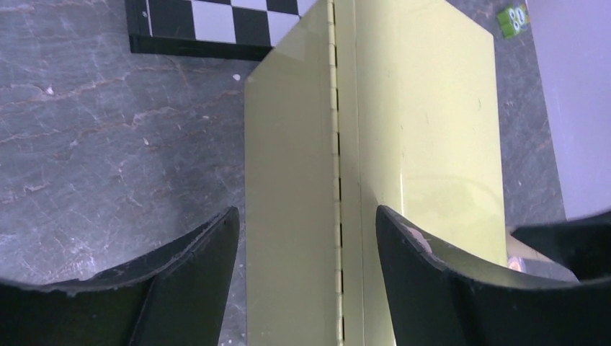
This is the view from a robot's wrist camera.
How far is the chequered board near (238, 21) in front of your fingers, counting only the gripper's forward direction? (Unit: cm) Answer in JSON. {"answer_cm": 22}
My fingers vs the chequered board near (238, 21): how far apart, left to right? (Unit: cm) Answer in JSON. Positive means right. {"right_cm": -6}
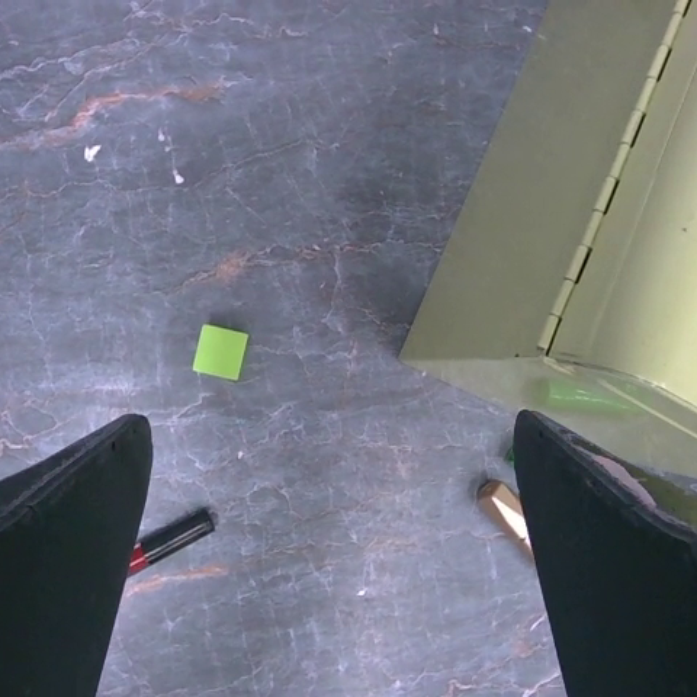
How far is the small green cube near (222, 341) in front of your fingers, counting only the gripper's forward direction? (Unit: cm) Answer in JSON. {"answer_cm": 13}
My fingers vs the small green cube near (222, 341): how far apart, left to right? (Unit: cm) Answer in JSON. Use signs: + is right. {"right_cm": -6}
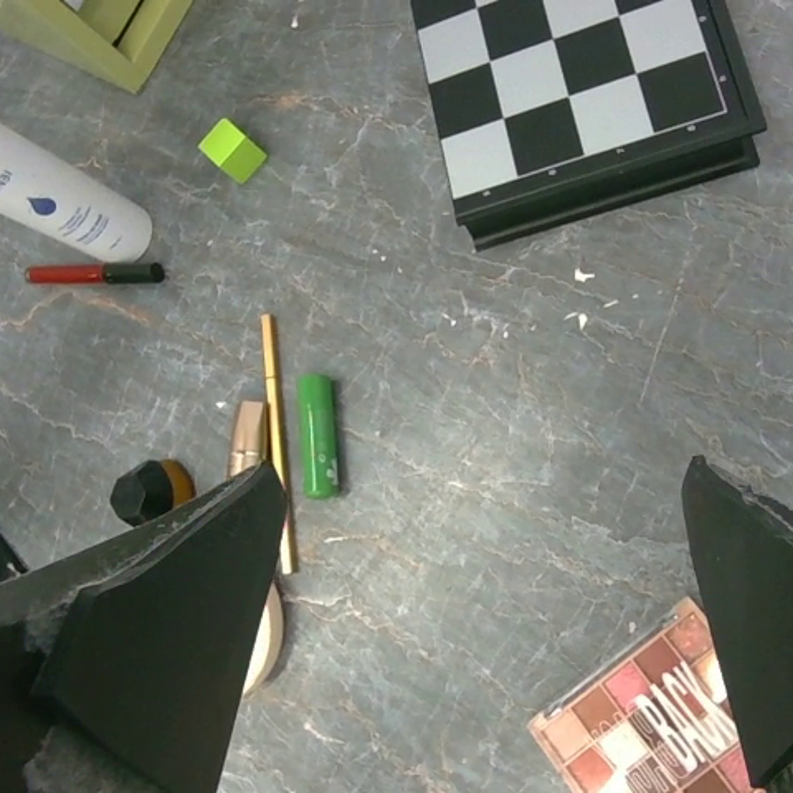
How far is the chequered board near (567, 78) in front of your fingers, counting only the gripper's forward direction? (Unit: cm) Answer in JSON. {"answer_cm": 28}
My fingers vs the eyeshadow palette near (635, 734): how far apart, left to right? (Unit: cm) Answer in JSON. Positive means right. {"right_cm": 7}
